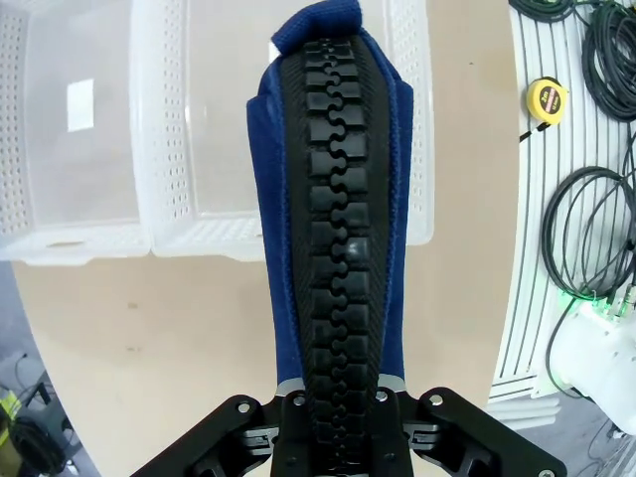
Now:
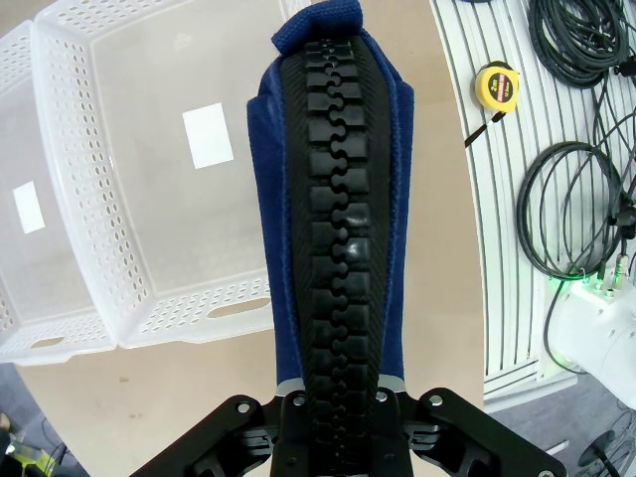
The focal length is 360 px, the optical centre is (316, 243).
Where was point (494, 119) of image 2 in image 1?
[539, 128]
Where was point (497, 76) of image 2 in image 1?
[548, 88]
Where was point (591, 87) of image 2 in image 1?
[628, 122]
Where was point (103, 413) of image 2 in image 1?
[100, 340]
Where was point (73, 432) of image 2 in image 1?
[60, 358]
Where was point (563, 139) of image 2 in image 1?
[596, 164]
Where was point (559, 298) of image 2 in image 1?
[568, 316]
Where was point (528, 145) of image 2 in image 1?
[563, 161]
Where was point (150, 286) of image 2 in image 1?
[193, 206]
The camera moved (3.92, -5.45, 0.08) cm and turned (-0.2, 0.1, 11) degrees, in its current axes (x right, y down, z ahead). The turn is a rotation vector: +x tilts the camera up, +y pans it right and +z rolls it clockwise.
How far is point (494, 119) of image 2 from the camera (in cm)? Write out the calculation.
In image 1: (539, 128)
Lens distortion: too large to triangulate
Depth ≈ 41.4 cm
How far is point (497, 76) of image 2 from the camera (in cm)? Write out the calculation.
In image 1: (548, 88)
Lens distortion: too large to triangulate
Depth ≈ 38.3 cm
